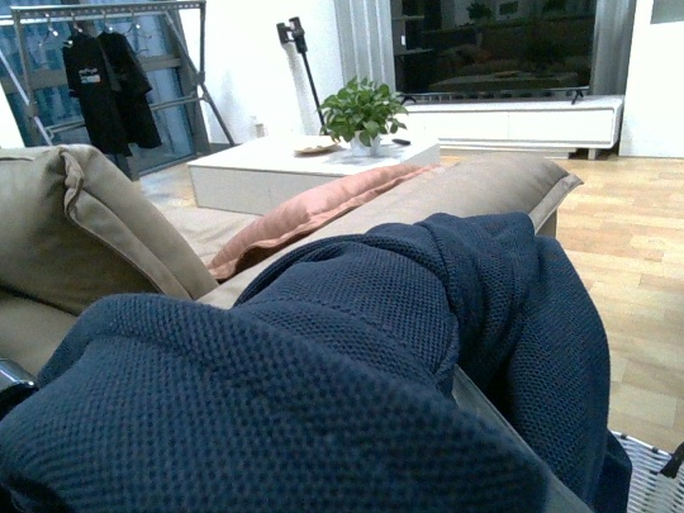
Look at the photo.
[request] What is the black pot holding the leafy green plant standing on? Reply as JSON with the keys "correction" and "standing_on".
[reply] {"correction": "The pot is white, not black", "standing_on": "a low white table"}
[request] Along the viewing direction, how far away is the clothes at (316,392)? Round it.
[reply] It's 6 cm away.
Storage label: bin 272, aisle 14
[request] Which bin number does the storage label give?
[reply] Bin 272
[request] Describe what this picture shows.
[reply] A dark blue knitted fabric fills the foreground in front of a beige sofa with a pinkish cushion, with a potted plant on a low white table, a large dark screen and black shirts on a rack behind.
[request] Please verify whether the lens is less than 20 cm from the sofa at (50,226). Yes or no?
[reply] no
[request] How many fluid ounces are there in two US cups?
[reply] Two US cups equal 16 US fluid ounces.
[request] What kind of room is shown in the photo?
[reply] A living room
